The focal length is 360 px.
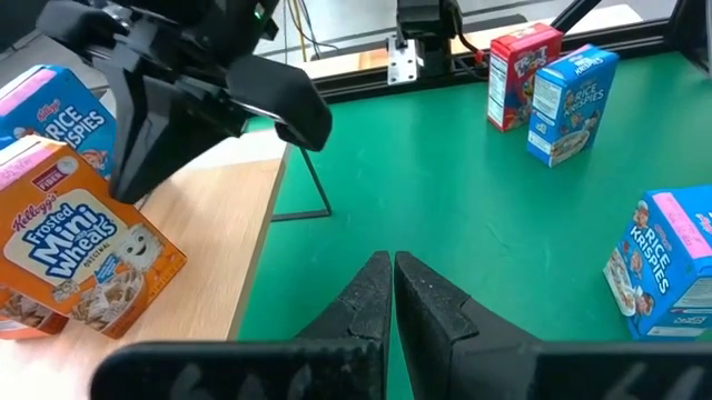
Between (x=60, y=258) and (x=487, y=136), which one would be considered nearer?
(x=60, y=258)

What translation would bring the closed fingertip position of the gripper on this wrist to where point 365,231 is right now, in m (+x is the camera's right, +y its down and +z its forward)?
(-0.002, 0.016, 0.341)

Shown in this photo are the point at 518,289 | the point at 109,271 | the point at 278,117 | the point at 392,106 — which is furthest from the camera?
the point at 392,106

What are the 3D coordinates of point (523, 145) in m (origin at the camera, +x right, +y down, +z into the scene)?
(0.223, -0.080, 0.487)

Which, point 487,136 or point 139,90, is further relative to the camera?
point 487,136

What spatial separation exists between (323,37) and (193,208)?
2974mm

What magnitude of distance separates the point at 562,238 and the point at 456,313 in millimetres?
376

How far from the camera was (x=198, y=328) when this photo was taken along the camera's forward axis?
0.793 ft

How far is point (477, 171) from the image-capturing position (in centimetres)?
47.3

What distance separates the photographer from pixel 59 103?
10.81 inches

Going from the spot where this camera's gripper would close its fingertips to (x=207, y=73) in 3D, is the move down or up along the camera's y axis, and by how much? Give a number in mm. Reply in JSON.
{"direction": "up", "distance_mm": 93}

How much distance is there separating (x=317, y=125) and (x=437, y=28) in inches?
16.54

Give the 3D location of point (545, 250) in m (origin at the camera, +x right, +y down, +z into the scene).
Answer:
(0.198, 0.050, 0.380)

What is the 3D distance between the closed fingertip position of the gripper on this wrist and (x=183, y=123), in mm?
165

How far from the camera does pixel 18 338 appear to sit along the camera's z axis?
0.877 ft

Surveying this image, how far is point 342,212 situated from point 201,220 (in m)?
0.203

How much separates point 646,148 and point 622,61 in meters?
0.203

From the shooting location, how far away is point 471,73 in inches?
23.59

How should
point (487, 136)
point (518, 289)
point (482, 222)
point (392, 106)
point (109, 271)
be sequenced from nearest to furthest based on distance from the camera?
point (109, 271), point (518, 289), point (482, 222), point (487, 136), point (392, 106)

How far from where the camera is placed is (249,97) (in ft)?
0.556

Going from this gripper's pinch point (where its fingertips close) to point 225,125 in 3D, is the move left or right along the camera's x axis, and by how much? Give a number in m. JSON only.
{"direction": "left", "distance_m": 0.091}

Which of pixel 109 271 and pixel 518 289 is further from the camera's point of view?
pixel 518 289

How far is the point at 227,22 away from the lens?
0.668ft

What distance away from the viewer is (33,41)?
443.6 cm

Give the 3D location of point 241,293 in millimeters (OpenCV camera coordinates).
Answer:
(-83, 64, 255)

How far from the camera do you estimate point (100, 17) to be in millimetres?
210

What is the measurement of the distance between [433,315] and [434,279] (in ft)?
0.059
